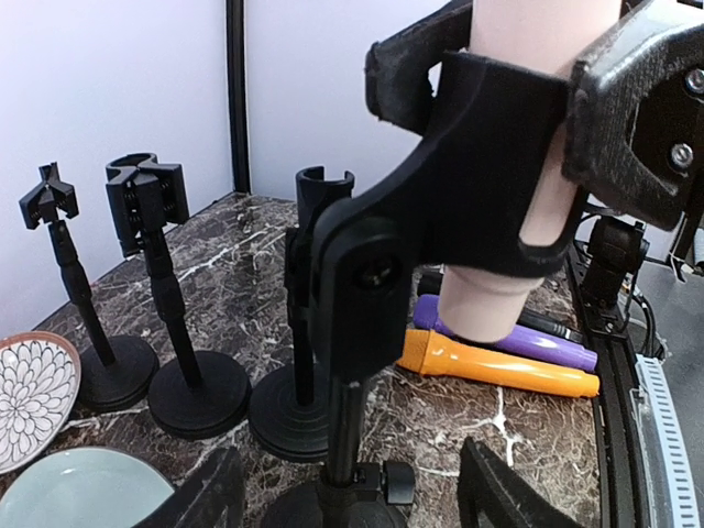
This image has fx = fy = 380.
(1) If the robot grabbed at the view's centre and missed the flower-patterned plate seen at 40,363, which way should the next attempt move, right or left?
Solution: left
(2) Would cropping away the left half of this picture keep the part of the pale green plate seen at 81,486 in view?
Solution: no
